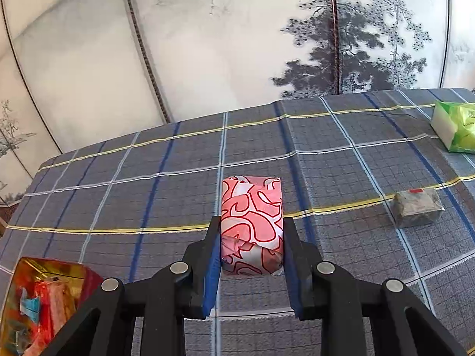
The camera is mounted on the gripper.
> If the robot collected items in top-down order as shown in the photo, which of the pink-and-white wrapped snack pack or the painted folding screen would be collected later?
The pink-and-white wrapped snack pack.
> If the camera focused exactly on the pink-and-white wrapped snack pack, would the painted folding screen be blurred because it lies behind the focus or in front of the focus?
Behind the focus.
